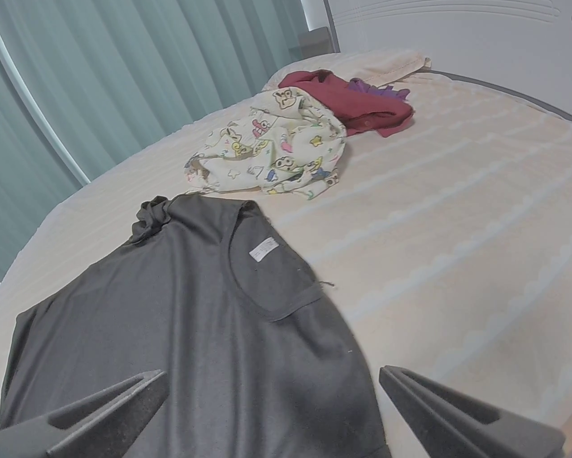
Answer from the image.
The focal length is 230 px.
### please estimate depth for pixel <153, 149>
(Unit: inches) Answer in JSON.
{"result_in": 39.3}

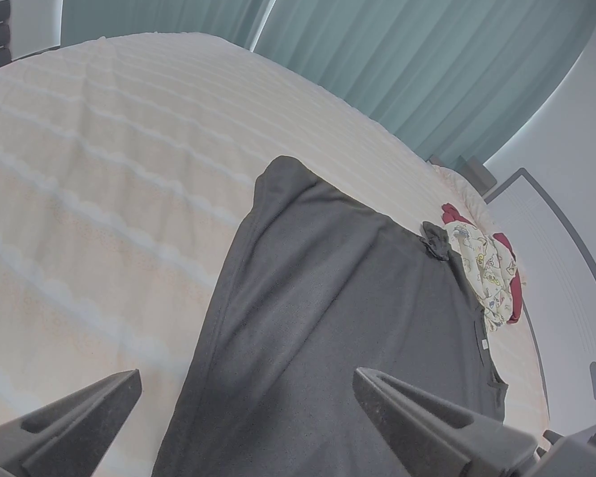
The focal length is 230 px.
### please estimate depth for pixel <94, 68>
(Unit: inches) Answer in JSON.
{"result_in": 11.7}

